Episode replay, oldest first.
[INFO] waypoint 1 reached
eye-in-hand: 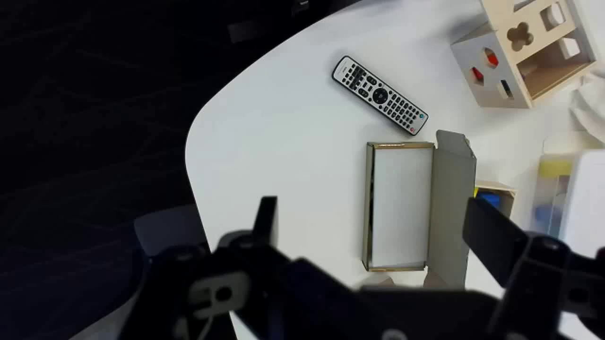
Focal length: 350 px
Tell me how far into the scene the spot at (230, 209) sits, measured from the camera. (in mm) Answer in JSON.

{"estimate_mm": 700}

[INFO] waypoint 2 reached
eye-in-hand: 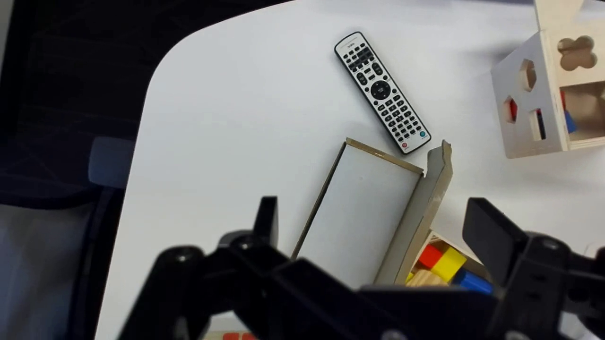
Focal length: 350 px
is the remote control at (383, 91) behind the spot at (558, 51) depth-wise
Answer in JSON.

{"estimate": true}

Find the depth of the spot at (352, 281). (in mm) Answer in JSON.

{"estimate_mm": 499}

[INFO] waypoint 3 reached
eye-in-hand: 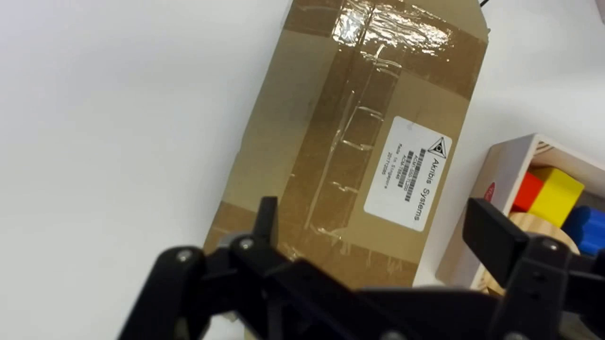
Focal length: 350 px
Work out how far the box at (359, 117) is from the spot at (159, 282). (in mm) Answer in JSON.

{"estimate_mm": 202}

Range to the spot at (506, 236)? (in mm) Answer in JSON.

{"estimate_mm": 127}

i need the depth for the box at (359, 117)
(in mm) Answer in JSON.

{"estimate_mm": 265}

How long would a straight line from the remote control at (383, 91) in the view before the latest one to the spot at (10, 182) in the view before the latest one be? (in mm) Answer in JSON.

{"estimate_mm": 1707}

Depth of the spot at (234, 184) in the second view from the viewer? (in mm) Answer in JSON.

{"estimate_mm": 579}

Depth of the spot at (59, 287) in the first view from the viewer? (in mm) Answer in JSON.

{"estimate_mm": 1463}

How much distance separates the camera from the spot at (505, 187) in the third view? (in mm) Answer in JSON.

{"estimate_mm": 265}

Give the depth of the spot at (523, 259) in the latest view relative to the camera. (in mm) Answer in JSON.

{"estimate_mm": 101}

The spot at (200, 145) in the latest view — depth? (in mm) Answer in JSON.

{"estimate_mm": 316}

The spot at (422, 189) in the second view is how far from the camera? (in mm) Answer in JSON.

{"estimate_mm": 438}

